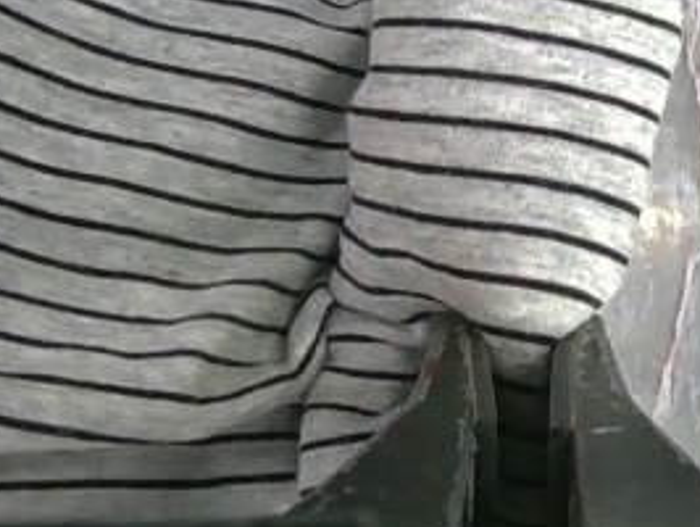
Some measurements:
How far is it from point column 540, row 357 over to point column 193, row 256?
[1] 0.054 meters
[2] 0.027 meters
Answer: 1
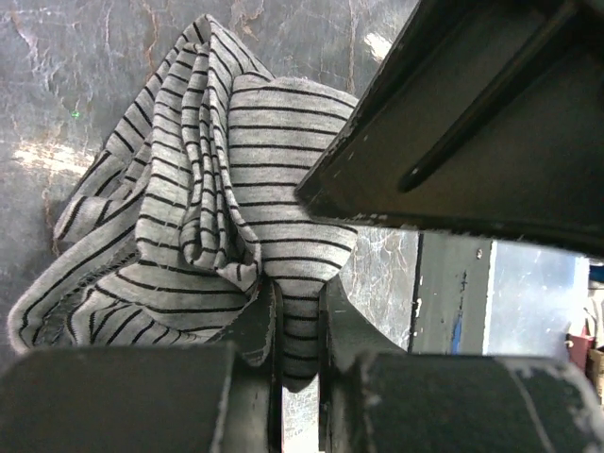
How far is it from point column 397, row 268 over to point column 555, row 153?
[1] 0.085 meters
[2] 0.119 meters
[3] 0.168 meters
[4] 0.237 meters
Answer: 3
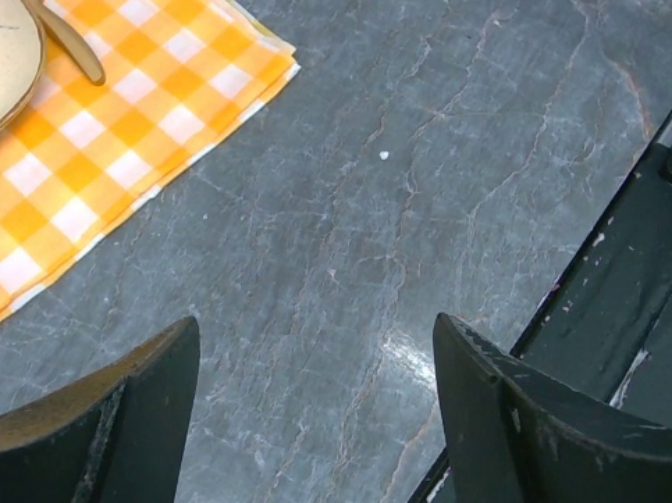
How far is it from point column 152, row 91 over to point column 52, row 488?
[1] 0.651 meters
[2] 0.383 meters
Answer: 2
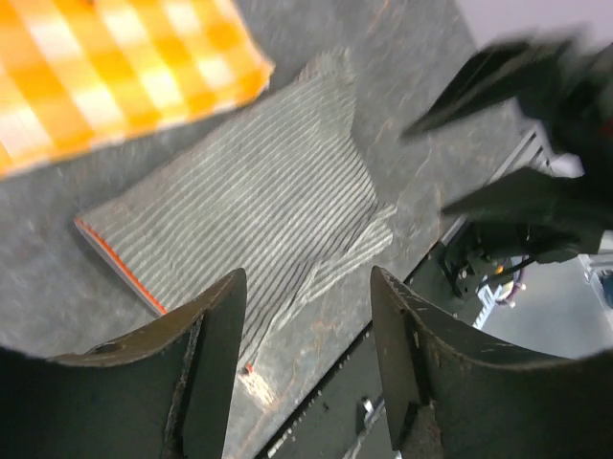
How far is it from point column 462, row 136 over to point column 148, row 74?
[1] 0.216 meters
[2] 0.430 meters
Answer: 2
